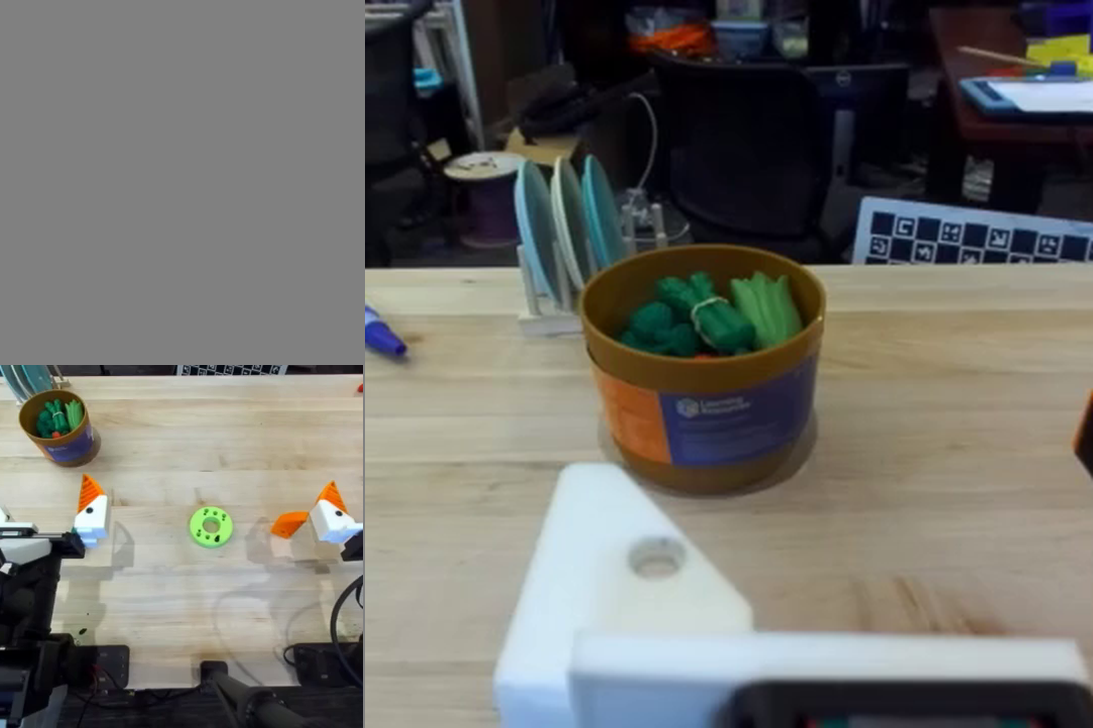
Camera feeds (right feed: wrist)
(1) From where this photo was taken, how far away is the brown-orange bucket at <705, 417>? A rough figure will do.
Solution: 38 cm
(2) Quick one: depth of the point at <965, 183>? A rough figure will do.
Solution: 239 cm
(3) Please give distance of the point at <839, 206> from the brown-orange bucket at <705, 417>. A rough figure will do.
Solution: 150 cm
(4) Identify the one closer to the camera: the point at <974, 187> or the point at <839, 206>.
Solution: The point at <839, 206>
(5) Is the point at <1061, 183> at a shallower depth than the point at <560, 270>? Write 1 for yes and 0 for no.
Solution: 0
